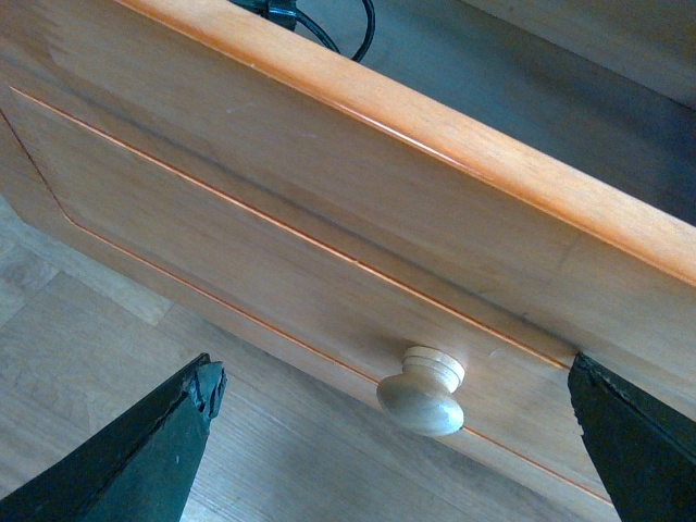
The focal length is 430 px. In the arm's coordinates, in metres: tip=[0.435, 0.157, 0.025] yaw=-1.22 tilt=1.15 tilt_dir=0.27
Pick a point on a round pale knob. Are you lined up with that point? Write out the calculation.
Round pale knob: pixel (417, 397)
Going straight down, the gripper lands at: (281, 517)
Gap right in the picture ~ 0.012 m
Gap up in the picture ~ -0.002 m
Picture right, in the arm's axes = (cos(yaw), sin(yaw)) = (cos(-1.22), sin(-1.22)) = (0.344, -0.939)
Picture up, in the arm's axes = (-sin(yaw), cos(yaw)) = (0.939, 0.344)
Move = gap right * picture right + gap up * picture up = 0.012 * (0.344, -0.939) + (-0.002) * (0.939, 0.344) = (0.002, -0.012) m
Goal = tip + move = (0.435, 0.157) + (0.002, -0.012) = (0.437, 0.145) m
Distance to move = sqrt(0.002**2 + (-0.012)**2) = 0.012 m
Lined up (within 0.02 m)? 0.012 < 0.02, so yes
